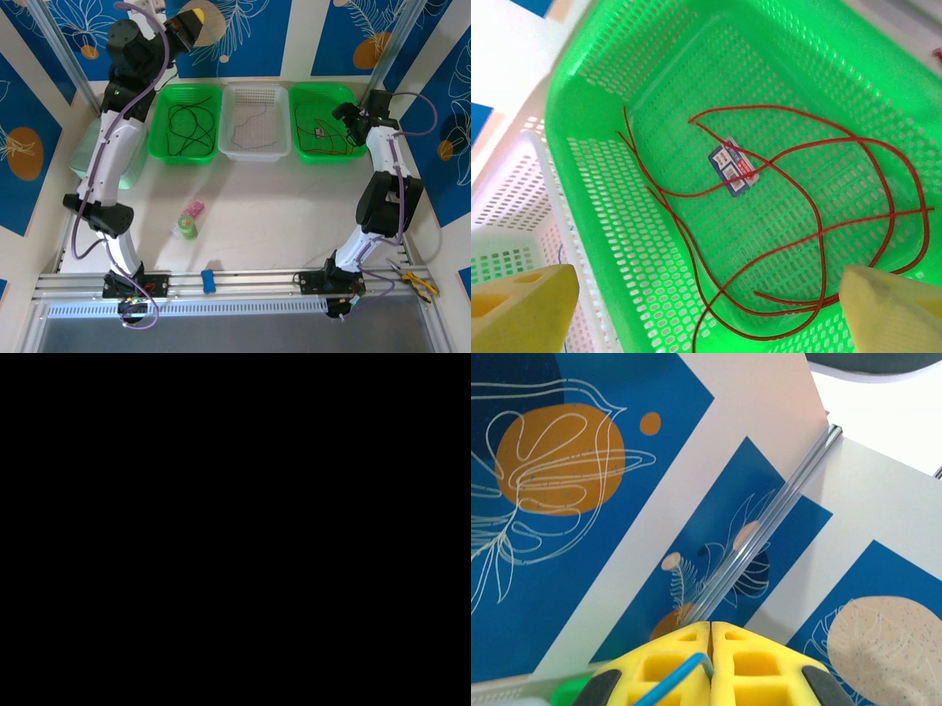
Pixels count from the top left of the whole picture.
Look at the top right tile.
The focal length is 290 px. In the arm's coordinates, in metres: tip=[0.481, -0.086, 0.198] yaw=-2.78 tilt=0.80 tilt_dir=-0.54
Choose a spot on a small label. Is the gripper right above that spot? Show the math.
Small label: pixel (734, 167)
Going straight down, the gripper lands at: (821, 241)
Error right in the picture ~ -0.080 m
Error up in the picture ~ 0.068 m
Picture right, in the arm's axes = (cos(yaw), sin(yaw)) = (cos(-2.78), sin(-2.78)) = (-0.935, -0.354)
Picture up, in the arm's axes = (-sin(yaw), cos(yaw)) = (0.354, -0.935)
Move = error right * picture right + error up * picture up = -0.080 * (-0.935, -0.354) + 0.068 * (0.354, -0.935) = (0.099, -0.035) m
Target = tip + move = (0.481, -0.086) + (0.099, -0.035) = (0.580, -0.121) m
Distance to move = sqrt(0.099**2 + (-0.035)**2) = 0.105 m
Lined up (within 0.02 m)? 0.105 >= 0.02, so no
